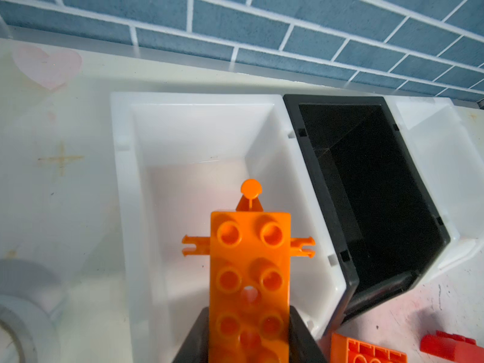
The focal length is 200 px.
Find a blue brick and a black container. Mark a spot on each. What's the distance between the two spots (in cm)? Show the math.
Blue brick: pixel (225, 23), depth ≈ 24.4 cm
Black container: pixel (378, 209), depth ≈ 22.1 cm
Difference across the image ≈ 26.8 cm
Depth difference = 24.4 − 22.1 = 2.3 cm
Distance = √(difference across the image² + depth difference²) = √(26.8² + 2.3²) = 26.9 cm
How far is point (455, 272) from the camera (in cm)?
27.8
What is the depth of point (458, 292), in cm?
26.8
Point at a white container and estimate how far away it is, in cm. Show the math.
Pixel: (465, 193)
Opposite edges: (437, 98), (467, 259)
Span in the image = √((467 − 437)² + (259 − 98)²) = 164 px
Real span ≈ 18.5 cm
Distance from the camera = focal length × real span / span in the image = 200 × 18.5 / 164 = 22.6 cm
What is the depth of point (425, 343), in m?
0.223
